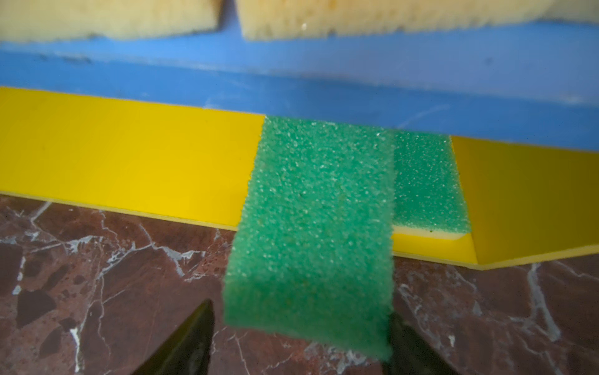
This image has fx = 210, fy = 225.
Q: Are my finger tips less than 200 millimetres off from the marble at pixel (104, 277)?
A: Yes
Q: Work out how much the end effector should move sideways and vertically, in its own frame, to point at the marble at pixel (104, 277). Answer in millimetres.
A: To line the gripper up with the marble at pixel (104, 277) in its own frame, it should move 148 millimetres left and 44 millimetres down.
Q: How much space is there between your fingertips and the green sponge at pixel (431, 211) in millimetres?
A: The gap from the gripper tips to the green sponge at pixel (431, 211) is around 121 millimetres.
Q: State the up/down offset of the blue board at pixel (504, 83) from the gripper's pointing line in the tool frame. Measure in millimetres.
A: The vertical component of the blue board at pixel (504, 83)'s offset from the gripper axis, in the wrist image, is 86 millimetres up.
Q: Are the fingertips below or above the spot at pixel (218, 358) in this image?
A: In the image, the fingertips are above the spot at pixel (218, 358).
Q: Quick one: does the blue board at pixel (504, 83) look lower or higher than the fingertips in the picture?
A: In the picture, the blue board at pixel (504, 83) appears higher than the fingertips.
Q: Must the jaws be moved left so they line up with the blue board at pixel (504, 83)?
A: No
